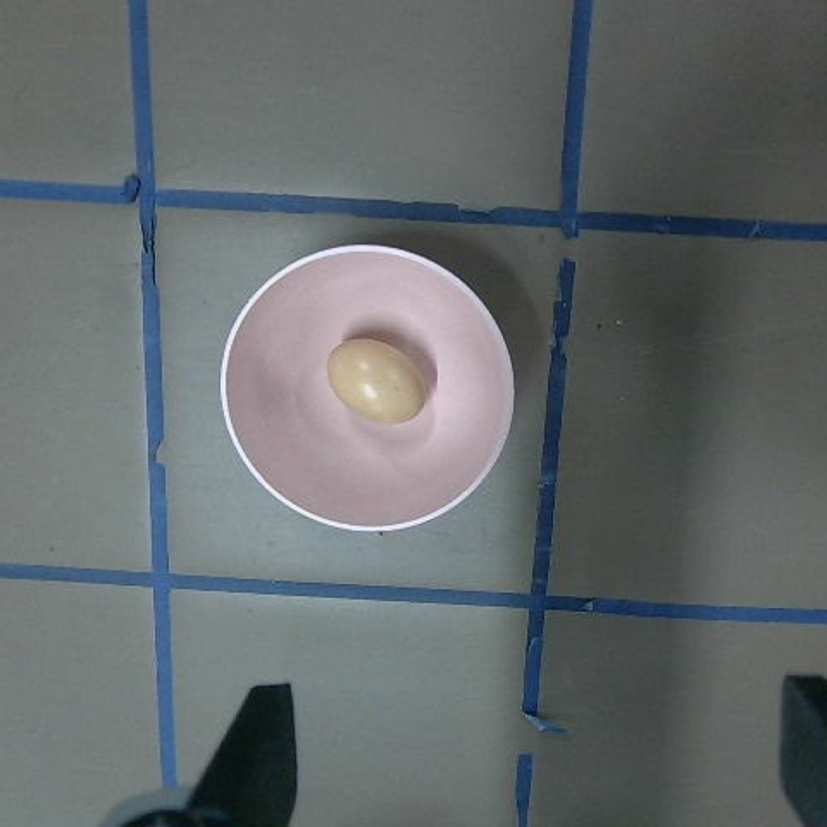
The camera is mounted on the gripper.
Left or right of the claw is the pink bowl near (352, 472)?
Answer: Left, that's it.
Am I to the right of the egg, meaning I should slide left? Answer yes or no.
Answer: Yes.
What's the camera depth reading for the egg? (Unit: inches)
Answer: Depth: 17 inches.
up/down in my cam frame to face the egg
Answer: That's a move up.
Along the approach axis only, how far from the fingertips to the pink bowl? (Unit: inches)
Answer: That'd be 12 inches.
